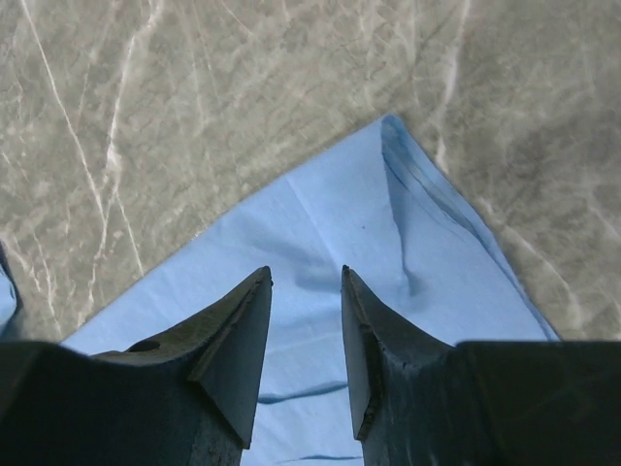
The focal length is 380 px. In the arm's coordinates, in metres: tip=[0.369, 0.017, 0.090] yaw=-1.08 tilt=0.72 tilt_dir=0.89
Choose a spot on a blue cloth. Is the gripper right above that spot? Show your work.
Blue cloth: at (370, 206)
Where the gripper would land: (354, 234)
Error right in the image ≈ 0.009 m
Error up in the image ≈ 0.017 m
Image right, in the arm's axes = (cos(yaw), sin(yaw)) = (cos(-1.08), sin(-1.08)) = (0.471, -0.882)
Image up, in the arm's axes = (-sin(yaw), cos(yaw)) = (0.882, 0.471)
Move = error right × image right + error up × image up = 0.009 × (0.471, -0.882) + 0.017 × (0.882, 0.471) = (0.019, 0.000) m
Goal = tip + move = (0.369, 0.017) + (0.019, 0.000) = (0.388, 0.017) m
Distance to move = √(0.019² + 0.000²) = 0.019 m
Lined up (within 0.02 m)? 0.019 < 0.02, so yes
